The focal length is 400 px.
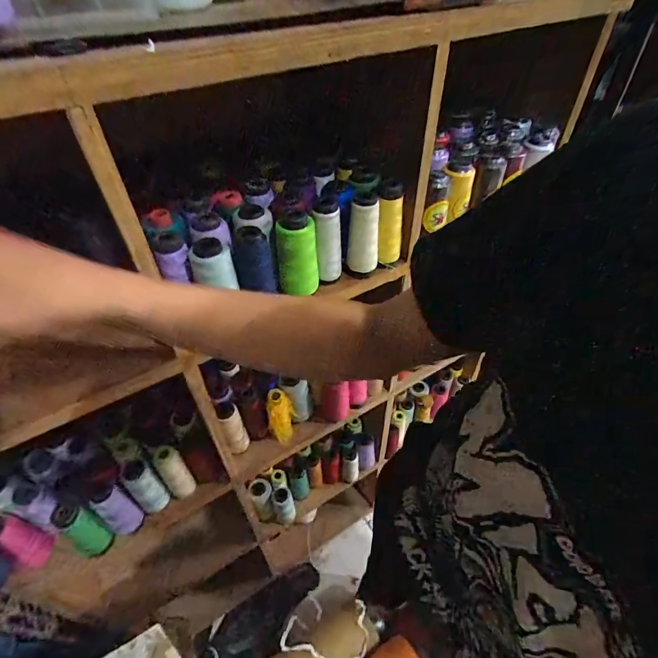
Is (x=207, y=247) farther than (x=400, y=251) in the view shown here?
No

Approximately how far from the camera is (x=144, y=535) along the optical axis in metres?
0.911

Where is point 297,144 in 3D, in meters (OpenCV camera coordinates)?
(-0.040, -0.234, 0.511)

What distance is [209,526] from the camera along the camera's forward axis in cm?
98.6

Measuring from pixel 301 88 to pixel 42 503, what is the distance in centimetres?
66.8

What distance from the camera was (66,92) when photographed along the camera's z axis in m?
0.271

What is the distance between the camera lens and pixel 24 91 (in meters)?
0.269

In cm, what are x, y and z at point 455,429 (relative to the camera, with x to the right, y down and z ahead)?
(17.4, 13.8, 55.6)

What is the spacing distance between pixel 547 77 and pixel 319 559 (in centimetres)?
127.2

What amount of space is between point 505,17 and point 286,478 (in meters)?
0.870

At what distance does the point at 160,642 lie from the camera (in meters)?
0.488

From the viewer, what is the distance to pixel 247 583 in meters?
1.119

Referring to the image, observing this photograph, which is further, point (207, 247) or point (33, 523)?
point (33, 523)

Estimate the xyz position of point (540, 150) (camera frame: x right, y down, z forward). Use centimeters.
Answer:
(33.4, -28.2, 63.6)

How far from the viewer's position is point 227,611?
3.467 ft

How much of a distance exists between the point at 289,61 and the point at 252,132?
0.596 feet

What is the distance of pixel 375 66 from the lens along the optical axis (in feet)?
1.257

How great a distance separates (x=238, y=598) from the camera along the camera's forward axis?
1.084 meters

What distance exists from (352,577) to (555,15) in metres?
1.321

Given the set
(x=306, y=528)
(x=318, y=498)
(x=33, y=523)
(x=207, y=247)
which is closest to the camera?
(x=207, y=247)

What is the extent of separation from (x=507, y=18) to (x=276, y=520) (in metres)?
0.967

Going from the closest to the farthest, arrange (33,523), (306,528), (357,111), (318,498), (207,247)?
(207,247)
(357,111)
(33,523)
(318,498)
(306,528)

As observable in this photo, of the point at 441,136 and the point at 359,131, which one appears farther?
the point at 441,136
